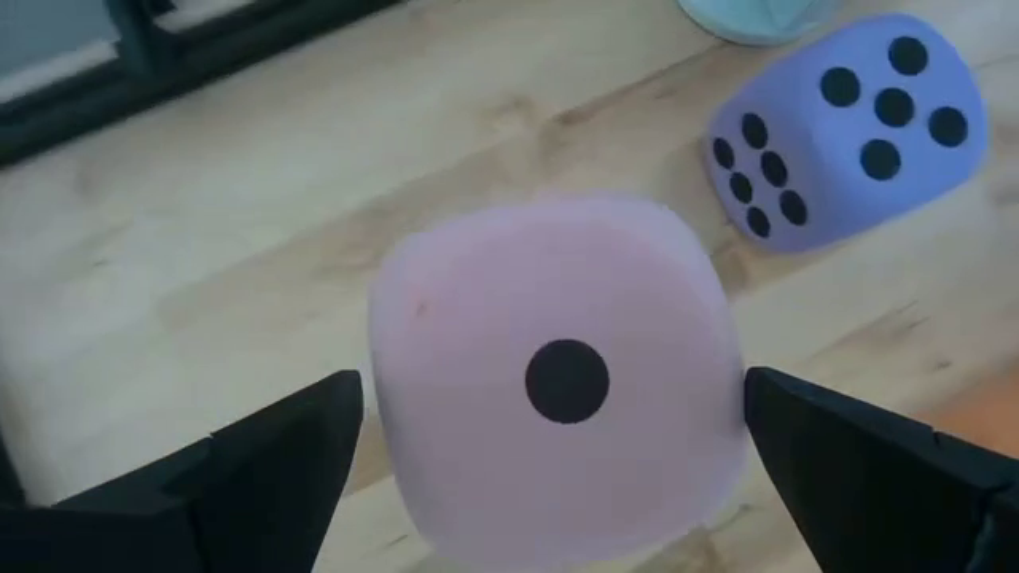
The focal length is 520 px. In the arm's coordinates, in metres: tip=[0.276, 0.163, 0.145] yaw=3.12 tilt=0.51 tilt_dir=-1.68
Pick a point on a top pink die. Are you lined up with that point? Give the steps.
Top pink die: at (556, 374)
Spot straight below the gripper: (560, 381)
Gap right in the image ≈ -0.002 m
Gap up in the image ≈ 0.002 m
Image right, in the arm's axes = (cos(yaw), sin(yaw)) = (cos(3.12), sin(3.12)) = (-1.000, 0.022)
Image up, in the arm's axes = (-sin(yaw), cos(yaw)) = (-0.022, -1.000)
Move = gap right × image right + gap up × image up = -0.002 × (-1.000, 0.022) + 0.002 × (-0.022, -1.000) = (0.002, -0.002) m
Target = tip + move = (0.276, 0.163) + (0.002, -0.002) = (0.278, 0.161) m
Length of the move = √(0.002² + (-0.002)²) = 0.003 m
Lined up (within 0.02 m)? 0.003 < 0.02, so yes
